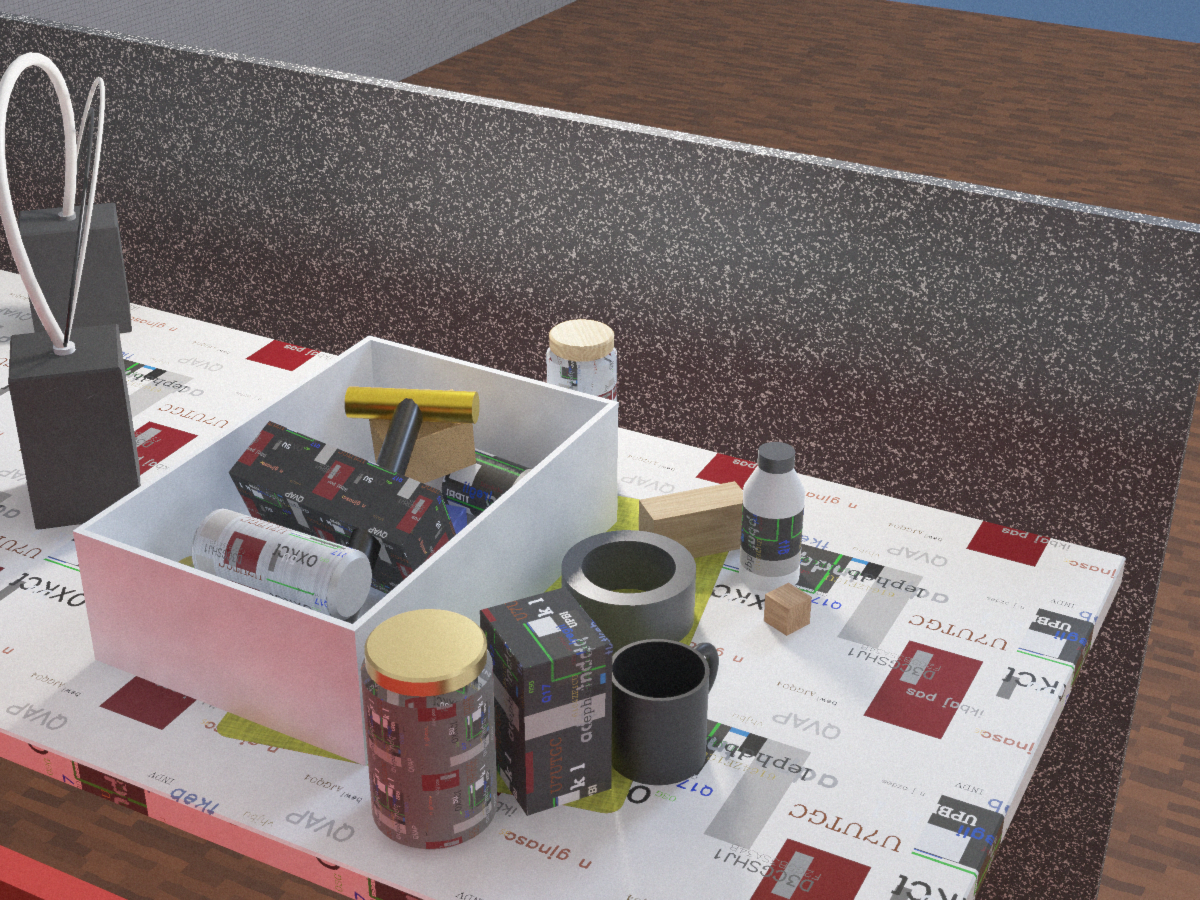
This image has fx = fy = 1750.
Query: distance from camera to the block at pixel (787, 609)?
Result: 1.39 m
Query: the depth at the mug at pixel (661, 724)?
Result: 1.22 m
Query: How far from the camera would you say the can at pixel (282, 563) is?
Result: 1.28 m
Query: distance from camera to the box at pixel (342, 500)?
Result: 1.37 m
